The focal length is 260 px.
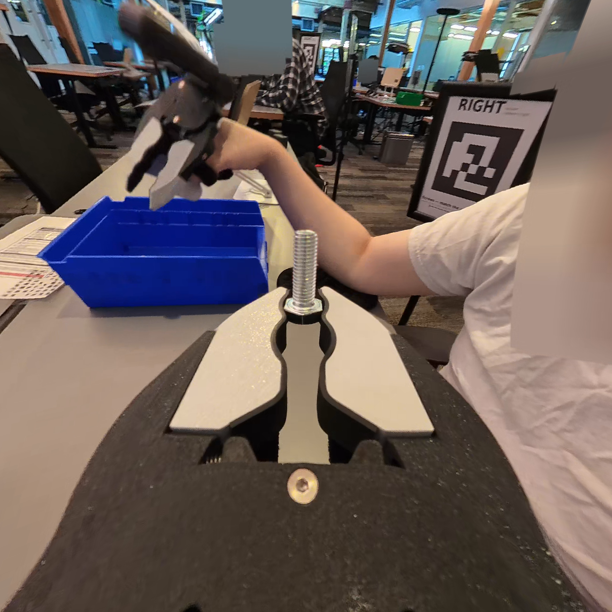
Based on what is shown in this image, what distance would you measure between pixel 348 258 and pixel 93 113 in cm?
568.5

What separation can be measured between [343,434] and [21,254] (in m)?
0.706

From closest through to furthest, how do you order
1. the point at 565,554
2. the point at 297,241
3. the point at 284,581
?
the point at 284,581, the point at 297,241, the point at 565,554

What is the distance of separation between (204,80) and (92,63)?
689.7 centimetres

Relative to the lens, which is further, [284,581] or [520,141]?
[520,141]

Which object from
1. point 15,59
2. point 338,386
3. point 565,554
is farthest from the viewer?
point 15,59

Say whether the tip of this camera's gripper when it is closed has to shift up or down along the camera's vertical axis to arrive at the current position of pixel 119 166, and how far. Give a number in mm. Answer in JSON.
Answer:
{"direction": "up", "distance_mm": 527}

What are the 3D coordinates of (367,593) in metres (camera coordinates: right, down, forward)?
(0.009, 0.042, 0.038)

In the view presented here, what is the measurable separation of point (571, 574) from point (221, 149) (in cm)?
56.8

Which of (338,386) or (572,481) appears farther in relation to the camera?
(572,481)

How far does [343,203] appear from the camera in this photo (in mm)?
2603

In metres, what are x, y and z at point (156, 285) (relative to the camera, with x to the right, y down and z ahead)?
(-0.225, -0.030, 0.387)

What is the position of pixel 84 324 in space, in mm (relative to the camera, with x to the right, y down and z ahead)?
(-330, 28, 382)

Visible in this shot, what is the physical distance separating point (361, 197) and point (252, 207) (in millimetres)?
2519

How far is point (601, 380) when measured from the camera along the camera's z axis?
22.0 centimetres

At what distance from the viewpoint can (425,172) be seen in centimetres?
67.7

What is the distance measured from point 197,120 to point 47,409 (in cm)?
37.0

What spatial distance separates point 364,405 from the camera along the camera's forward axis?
0.069 metres

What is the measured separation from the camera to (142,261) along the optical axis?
0.351 metres

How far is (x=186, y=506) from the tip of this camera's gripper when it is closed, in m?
0.110

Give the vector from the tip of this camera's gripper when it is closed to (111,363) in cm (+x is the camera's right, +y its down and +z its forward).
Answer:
(-25.7, 8.4, 19.6)

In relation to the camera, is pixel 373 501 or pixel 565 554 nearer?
pixel 373 501

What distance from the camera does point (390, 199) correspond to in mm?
2769

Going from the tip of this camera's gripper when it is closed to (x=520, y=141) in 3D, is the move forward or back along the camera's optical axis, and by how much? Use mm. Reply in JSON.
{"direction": "forward", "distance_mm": 368}

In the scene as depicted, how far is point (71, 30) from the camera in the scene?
3.894 metres

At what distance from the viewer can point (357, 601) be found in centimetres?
3.7

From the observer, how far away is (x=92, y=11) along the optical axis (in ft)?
14.556
